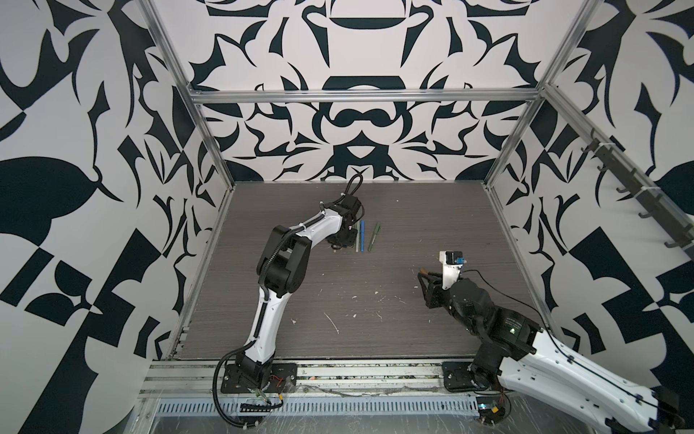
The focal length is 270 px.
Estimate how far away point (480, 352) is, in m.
0.69
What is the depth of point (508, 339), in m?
0.51
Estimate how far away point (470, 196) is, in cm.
123.6
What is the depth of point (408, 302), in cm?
89.5
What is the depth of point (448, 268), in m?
0.66
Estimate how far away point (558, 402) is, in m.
0.55
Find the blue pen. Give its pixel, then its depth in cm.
(362, 224), 109.0 cm
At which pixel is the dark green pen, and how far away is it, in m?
(376, 231), 1.067 m
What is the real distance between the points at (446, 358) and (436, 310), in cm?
13.7
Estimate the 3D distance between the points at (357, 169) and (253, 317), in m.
0.81
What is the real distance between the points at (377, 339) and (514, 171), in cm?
86.6
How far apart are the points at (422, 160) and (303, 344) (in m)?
0.87
